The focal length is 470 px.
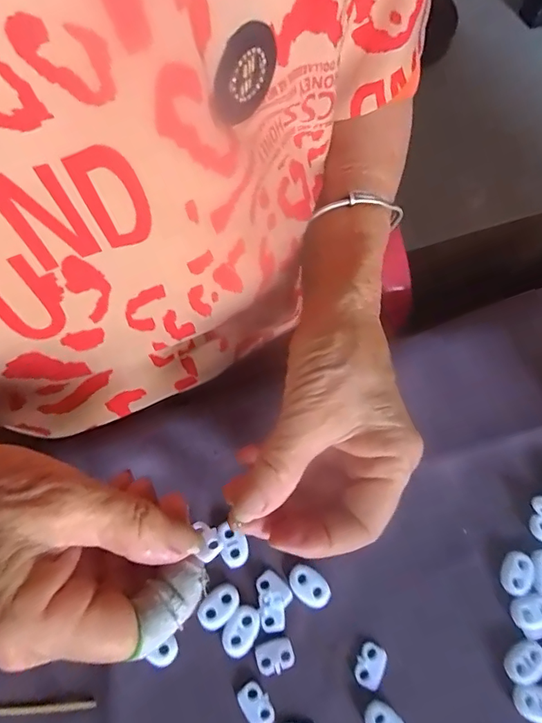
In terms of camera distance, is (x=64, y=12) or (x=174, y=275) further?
(x=174, y=275)

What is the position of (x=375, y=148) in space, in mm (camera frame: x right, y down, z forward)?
(60, -123, 271)

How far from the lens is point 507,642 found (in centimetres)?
24.5

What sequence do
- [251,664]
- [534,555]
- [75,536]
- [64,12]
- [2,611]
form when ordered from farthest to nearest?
1. [534,555]
2. [251,664]
3. [75,536]
4. [2,611]
5. [64,12]

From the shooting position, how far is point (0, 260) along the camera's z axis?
17.4cm

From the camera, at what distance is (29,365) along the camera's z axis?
215 millimetres

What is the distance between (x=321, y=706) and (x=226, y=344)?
0.19 m

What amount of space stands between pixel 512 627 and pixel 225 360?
0.22m

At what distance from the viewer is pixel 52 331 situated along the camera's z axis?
20.6cm

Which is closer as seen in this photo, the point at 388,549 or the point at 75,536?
the point at 75,536

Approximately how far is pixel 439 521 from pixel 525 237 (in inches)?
23.82

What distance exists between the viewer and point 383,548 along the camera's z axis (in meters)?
0.26

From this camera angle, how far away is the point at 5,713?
0.22 metres

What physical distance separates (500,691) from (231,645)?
0.448 ft

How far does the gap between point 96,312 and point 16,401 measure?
0.07 metres

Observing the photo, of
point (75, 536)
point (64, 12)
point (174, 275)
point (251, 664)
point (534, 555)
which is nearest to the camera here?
point (64, 12)

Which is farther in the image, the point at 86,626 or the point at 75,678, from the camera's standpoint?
the point at 75,678

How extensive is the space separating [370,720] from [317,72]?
0.30 m

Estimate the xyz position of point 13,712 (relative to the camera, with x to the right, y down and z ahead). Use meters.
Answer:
(-0.120, 0.164, 0.220)

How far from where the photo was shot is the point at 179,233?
19.7 cm

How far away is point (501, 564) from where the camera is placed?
258 millimetres

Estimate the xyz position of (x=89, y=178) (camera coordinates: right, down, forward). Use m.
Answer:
(-0.062, -0.062, 0.161)

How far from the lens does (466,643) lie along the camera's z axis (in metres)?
0.25
